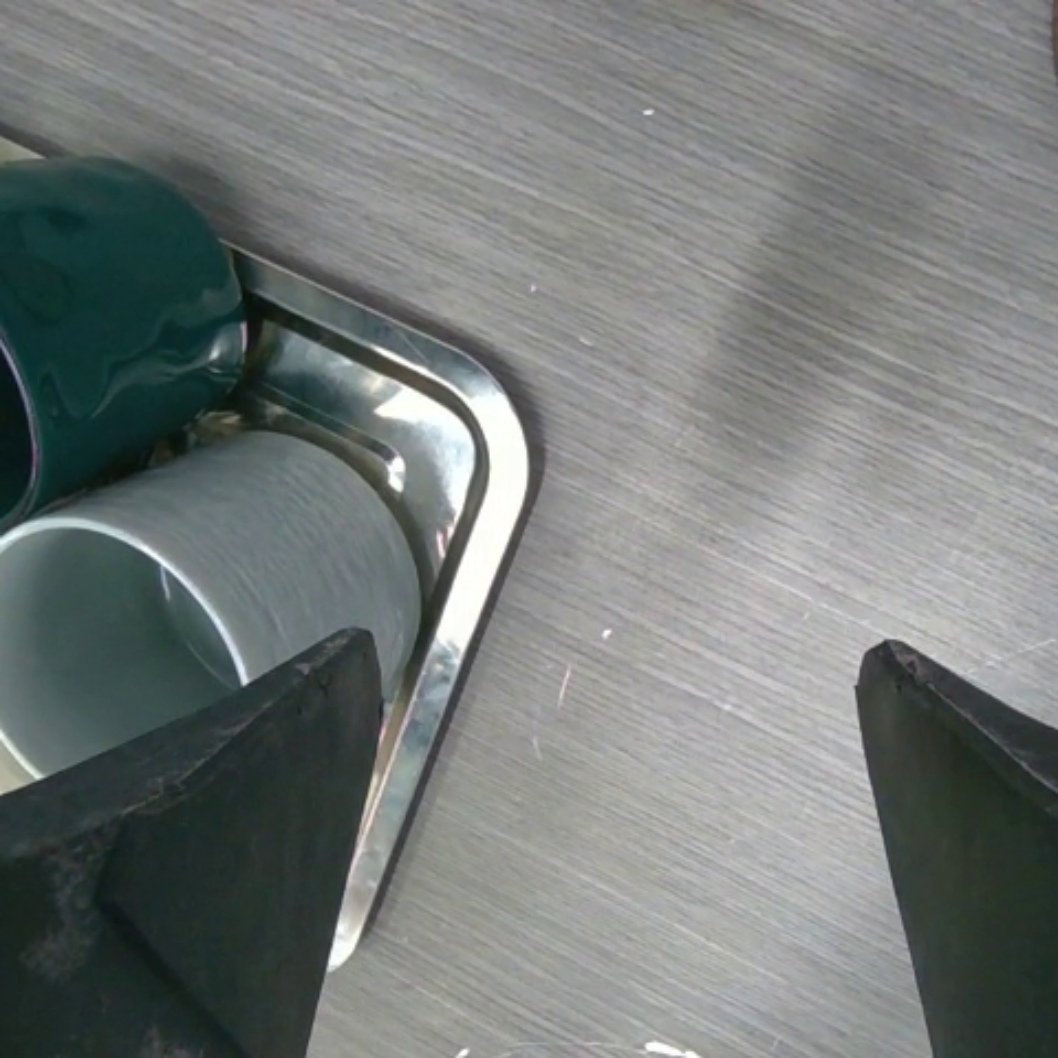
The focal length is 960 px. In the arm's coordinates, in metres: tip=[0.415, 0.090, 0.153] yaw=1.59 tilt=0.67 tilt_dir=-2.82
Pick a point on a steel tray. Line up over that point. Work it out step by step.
Steel tray: pixel (353, 384)
Where the gripper would land: (730, 492)
Error right in the image ≈ -0.119 m
Error up in the image ≈ 0.029 m
Image right, in the arm's axes = (cos(yaw), sin(yaw)) = (cos(1.59), sin(1.59)) = (-0.019, 1.000)
Image up, in the arm's axes = (-sin(yaw), cos(yaw)) = (-1.000, -0.019)
Move = error right * image right + error up * image up = -0.119 * (-0.019, 1.000) + 0.029 * (-1.000, -0.019) = (-0.027, -0.120) m
New position = tip + move = (0.415, 0.090) + (-0.027, -0.120) = (0.388, -0.030) m
Distance to move = sqrt((-0.027)^2 + (-0.120)^2) = 0.123 m
Lined up to begin with (within 0.02 m)? 0.123 >= 0.02, so no
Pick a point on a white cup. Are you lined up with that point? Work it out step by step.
White cup: pixel (80, 616)
Where the gripper would land: (730, 492)
Error right in the image ≈ -0.187 m
Error up in the image ≈ -0.036 m
Image right, in the arm's axes = (cos(yaw), sin(yaw)) = (cos(1.59), sin(1.59)) = (-0.019, 1.000)
Image up, in the arm's axes = (-sin(yaw), cos(yaw)) = (-1.000, -0.019)
Move = error right * image right + error up * image up = -0.187 * (-0.019, 1.000) + (-0.036) * (-1.000, -0.019) = (0.040, -0.186) m
New position = tip + move = (0.415, 0.090) + (0.040, -0.186) = (0.455, -0.096) m
Distance to move = sqrt(0.040^2 + (-0.186)^2) = 0.190 m
Lined up (within 0.02 m)? 0.190 >= 0.02, so no
